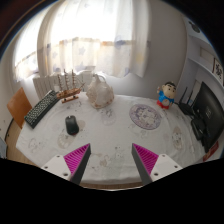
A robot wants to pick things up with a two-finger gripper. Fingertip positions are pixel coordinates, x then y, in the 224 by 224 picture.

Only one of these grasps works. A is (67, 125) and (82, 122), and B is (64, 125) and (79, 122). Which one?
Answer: B

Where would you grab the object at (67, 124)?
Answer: [[63, 128], [78, 122]]

